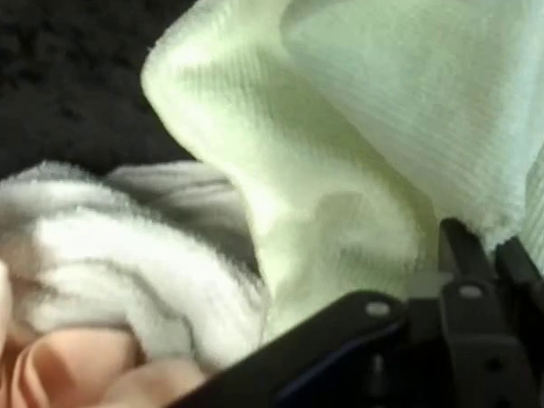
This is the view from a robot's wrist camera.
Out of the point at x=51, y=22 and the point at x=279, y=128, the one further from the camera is the point at x=51, y=22.
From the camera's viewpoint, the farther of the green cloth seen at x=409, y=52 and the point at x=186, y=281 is the point at x=186, y=281.
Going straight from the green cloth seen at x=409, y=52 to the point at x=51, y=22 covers 6.7 inches.
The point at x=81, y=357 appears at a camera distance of 10.1 inches.
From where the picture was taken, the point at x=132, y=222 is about 10.2 inches away.
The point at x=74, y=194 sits 10.6 inches from the camera.
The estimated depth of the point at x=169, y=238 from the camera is 10.2 inches.
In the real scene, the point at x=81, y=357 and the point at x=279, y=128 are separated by 5.2 inches, point to point.
